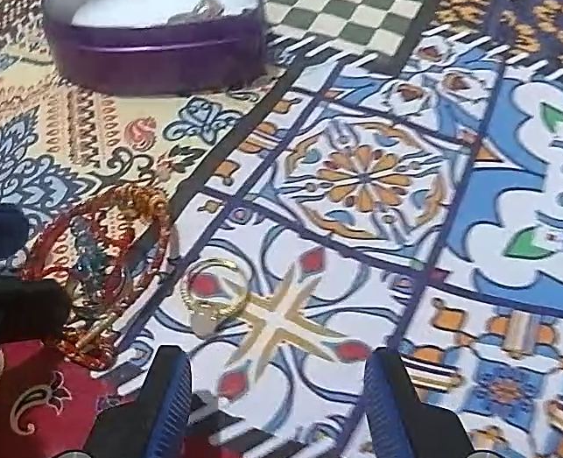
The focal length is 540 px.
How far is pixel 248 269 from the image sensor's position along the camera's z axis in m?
0.164

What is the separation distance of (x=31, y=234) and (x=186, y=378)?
0.095m

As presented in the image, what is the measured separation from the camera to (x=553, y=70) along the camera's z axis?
8.85 inches

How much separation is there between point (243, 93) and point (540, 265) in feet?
0.446

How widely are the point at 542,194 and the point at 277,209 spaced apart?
0.321 feet

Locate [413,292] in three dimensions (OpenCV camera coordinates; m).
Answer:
(0.039, 0.019, 0.158)

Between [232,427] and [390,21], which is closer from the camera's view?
[232,427]

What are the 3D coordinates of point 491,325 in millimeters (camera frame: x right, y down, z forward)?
(60, 27, 145)

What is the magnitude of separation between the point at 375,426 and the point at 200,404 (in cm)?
4.9

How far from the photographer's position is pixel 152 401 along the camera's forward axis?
96 mm

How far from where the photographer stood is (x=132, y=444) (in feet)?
0.275

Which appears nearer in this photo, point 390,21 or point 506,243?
point 506,243

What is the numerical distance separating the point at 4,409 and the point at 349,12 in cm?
22.4

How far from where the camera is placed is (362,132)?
0.672ft

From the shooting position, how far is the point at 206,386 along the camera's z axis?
0.138 m

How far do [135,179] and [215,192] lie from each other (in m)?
0.032

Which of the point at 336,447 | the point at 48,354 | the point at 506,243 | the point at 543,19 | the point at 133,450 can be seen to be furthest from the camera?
the point at 543,19

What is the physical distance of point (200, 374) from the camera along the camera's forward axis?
14.0 centimetres

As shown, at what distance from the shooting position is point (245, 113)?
0.699 ft

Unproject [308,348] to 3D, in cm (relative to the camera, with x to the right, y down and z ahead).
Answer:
(0.7, 3.3, 14.6)

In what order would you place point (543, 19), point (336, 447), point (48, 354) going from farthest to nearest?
point (543, 19) > point (48, 354) > point (336, 447)

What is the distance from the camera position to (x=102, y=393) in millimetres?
138

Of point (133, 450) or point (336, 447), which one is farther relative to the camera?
point (336, 447)
